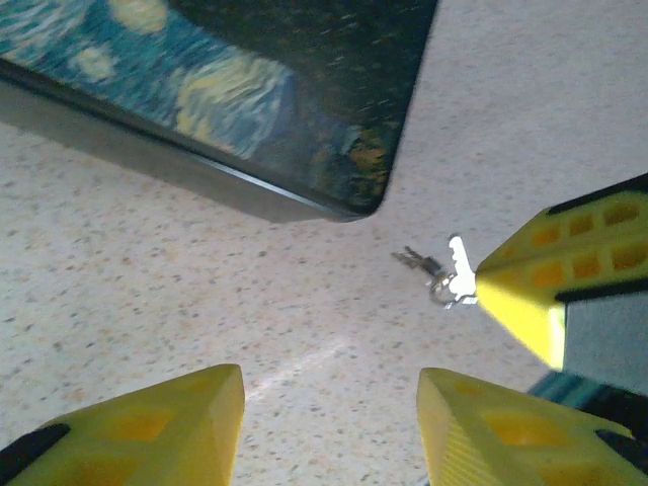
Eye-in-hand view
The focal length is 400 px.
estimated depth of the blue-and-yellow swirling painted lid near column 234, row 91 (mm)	126
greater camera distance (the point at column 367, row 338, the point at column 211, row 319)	point at column 367, row 338
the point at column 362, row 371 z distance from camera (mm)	249
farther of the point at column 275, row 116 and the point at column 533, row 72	point at column 533, row 72
